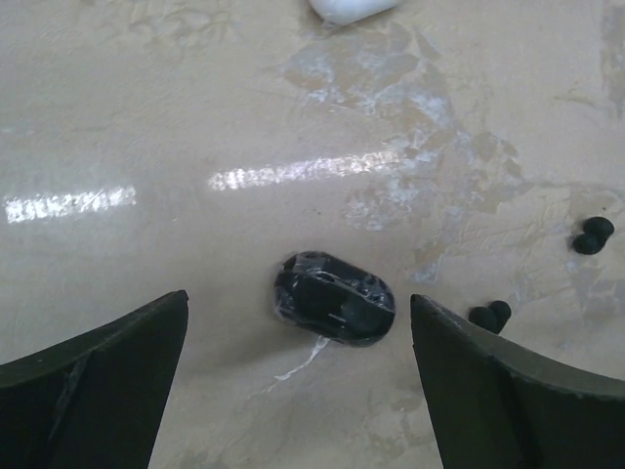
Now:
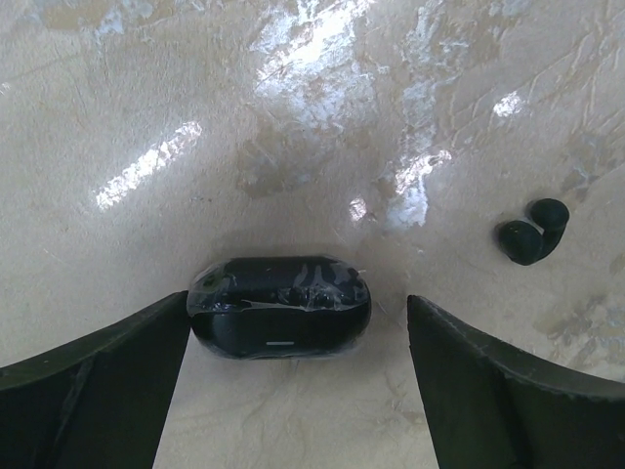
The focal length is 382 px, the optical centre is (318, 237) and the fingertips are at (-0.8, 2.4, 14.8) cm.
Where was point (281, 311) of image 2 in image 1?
[349, 293]
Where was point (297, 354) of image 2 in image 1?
[338, 333]
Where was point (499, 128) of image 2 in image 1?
[485, 250]
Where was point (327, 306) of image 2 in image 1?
[377, 302]
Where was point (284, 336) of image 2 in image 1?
[342, 313]
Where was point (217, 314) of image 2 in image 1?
[309, 278]
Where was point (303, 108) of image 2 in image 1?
[395, 189]
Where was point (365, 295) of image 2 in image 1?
[396, 310]
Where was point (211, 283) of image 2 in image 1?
[312, 257]
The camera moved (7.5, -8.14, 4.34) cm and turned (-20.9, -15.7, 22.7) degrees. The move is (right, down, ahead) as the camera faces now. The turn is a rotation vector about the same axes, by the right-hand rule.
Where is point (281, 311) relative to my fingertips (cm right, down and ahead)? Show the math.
In image 1: (349, 293)
Lens distortion: small
Without the rotation = (349, 293) rotated by (20.9, 15.7, -22.7) degrees = (452, 113)
Parallax in y = 113 - 311 = -198 px
Pixels from centre = 113 - 237 = -124 px
Depth = (focal length * move down - pixels from centre * move ahead) / parallax = (382 * (-8.14) - (-124) * 4.34) / (-198) = (-3109.48 - (-538.16)) / (-198) = -2571.32 / (-198) = 13.0 cm
Right of the camera = (x - centre x) * depth / focal length = (281 - 318) * 13.0 / 382 = -1.3 cm
Down from the camera = (y - centre y) * depth / focal length = (311 - 237) * 13.0 / 382 = 2.5 cm
Offset = (right, down, depth) - fingertips = (-1.3, 2.5, 13.0) - (-0.8, 2.4, 14.8) = (-0.5, 0.1, -1.8) cm
If I closed now, would that point be between the fingertips? maybe
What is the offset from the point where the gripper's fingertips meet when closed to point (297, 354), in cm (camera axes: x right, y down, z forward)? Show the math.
In image 1: (338, 333)
Lens distortion: small
Without the rotation = (338, 333) rotated by (20.9, 15.7, -22.7) degrees = (454, 158)
Parallax in y = 158 - 354 = -196 px
Pixels from centre = 158 - 237 = -79 px
Depth = (focal length * move down - pixels from centre * move ahead) / parallax = (382 * (-8.14) - (-79) * 4.34) / (-196) = (-3109.48 - (-342.86)) / (-196) = -2766.62 / (-196) = 14.1 cm
Right of the camera = (x - centre x) * depth / focal length = (297 - 318) * 14.1 / 382 = -0.8 cm
Down from the camera = (y - centre y) * depth / focal length = (354 - 237) * 14.1 / 382 = 4.3 cm
Offset = (right, down, depth) - fingertips = (-0.8, 4.3, 14.1) - (-0.8, 2.4, 14.8) = (0.0, 1.9, -0.7) cm
If I closed now, would that point be between the fingertips? yes
